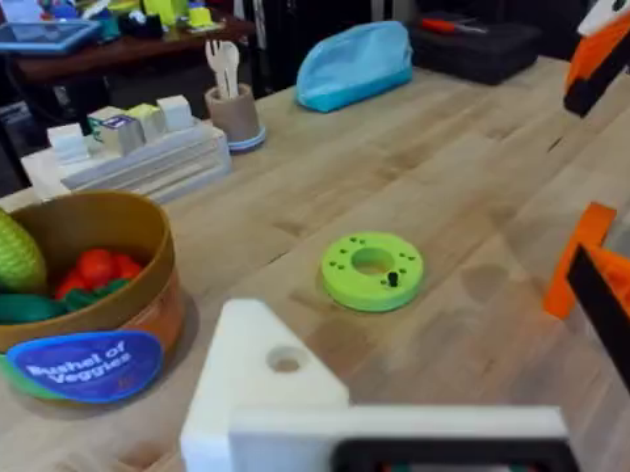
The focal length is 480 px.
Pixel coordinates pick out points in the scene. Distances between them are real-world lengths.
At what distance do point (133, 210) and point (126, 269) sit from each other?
0.148ft

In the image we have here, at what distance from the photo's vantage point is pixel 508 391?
325mm

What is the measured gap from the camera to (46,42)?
53.64 inches

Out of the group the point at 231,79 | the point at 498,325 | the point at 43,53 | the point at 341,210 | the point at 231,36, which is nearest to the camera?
the point at 498,325

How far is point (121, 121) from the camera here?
1.712 ft

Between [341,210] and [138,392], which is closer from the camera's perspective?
[138,392]

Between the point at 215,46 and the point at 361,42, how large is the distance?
0.228 m

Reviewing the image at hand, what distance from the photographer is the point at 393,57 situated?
29.77 inches

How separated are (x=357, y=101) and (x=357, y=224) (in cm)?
32.6

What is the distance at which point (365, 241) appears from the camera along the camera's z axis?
43.5 cm

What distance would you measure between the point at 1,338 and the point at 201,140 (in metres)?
0.332

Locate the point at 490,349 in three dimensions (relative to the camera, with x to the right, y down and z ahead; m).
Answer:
(0.133, 0.086, 0.354)

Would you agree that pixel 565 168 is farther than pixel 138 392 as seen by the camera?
Yes

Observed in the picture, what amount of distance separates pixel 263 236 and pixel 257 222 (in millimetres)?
27

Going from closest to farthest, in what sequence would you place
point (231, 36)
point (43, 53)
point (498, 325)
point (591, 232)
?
point (591, 232) → point (498, 325) → point (43, 53) → point (231, 36)

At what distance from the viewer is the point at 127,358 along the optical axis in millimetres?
311

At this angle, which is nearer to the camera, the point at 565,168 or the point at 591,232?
the point at 591,232

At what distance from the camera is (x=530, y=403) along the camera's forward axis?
316 mm

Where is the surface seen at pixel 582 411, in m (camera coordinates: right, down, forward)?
(0.180, 0.118, 0.309)

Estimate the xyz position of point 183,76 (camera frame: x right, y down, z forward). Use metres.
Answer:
(-0.857, -1.043, 3.203)

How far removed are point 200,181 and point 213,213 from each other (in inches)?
2.34

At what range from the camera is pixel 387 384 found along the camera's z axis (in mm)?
335

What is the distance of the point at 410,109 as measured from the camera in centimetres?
71.2
